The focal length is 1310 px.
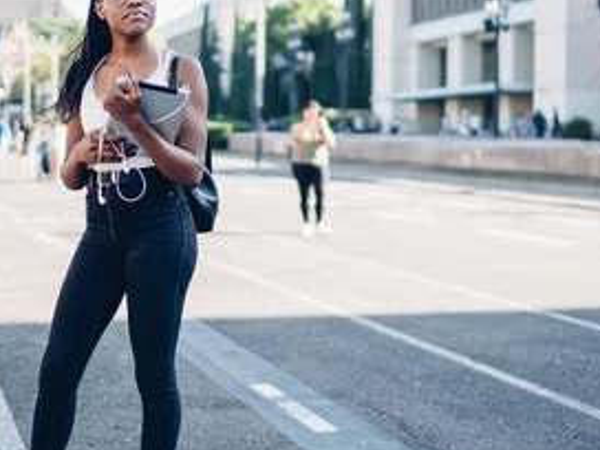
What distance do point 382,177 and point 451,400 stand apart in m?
33.0

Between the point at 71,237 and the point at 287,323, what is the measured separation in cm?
790

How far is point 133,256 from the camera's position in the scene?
4.03 metres

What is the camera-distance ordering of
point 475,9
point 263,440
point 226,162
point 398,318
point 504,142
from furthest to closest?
1. point 475,9
2. point 226,162
3. point 504,142
4. point 398,318
5. point 263,440

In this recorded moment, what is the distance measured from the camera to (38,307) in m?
10.4

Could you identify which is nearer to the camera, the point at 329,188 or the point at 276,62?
the point at 329,188

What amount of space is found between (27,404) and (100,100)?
9.90ft

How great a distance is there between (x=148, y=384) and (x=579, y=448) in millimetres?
2593

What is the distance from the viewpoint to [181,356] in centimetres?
820

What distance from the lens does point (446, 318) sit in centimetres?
1019

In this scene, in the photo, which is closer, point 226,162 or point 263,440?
point 263,440

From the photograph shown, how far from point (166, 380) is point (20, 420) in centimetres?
248

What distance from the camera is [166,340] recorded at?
4.10 m

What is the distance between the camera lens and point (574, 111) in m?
61.3

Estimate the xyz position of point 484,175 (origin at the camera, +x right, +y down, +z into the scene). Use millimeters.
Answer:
(5444, -1474, 38877)

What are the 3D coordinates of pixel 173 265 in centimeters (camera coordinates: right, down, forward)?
(-39, 13, 405)

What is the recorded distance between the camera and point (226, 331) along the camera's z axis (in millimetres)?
9334

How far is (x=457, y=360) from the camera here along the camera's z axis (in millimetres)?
8296

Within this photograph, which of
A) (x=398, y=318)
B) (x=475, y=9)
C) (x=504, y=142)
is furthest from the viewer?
(x=475, y=9)

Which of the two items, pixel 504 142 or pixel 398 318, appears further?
pixel 504 142

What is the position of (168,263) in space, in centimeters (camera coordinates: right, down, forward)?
(-41, 12, 404)

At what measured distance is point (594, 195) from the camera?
101 feet

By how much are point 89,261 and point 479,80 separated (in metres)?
71.5
